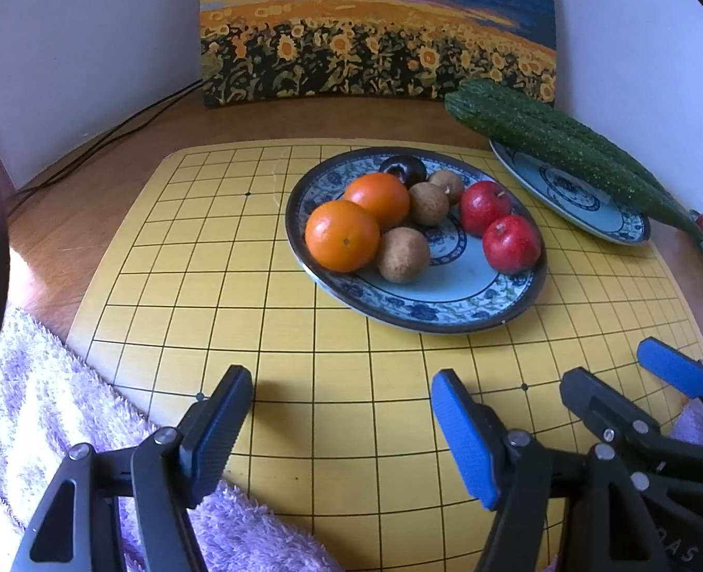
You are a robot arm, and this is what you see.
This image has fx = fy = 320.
Operator: How far does the camera sit from the spot at pixel (364, 36)? Answer in millimetres.
Robot: 294 millimeters
Operator: For this image, determine the depth of the spot at pixel (114, 136). Answer in millimetres.
Robot: 287 millimeters
Operator: What depth does the camera see the spot at pixel (593, 221) at? Answer in millimetres.
Robot: 204 millimeters
Operator: Which one's nearer, the spot at pixel (290, 403) or the spot at pixel (327, 127)?
Robot: the spot at pixel (290, 403)
Operator: Find the depth of the spot at pixel (320, 394). Answer in millimetres.
Robot: 122 millimeters
Operator: Give the depth of the spot at pixel (324, 431) relative to the camera. Answer in millimetres.
Robot: 112 millimeters
Operator: How far would I have to move to get from the spot at pixel (114, 136) to the spot at pixel (324, 431) in a straight line? Answer in millimetres.
Robot: 416 millimeters
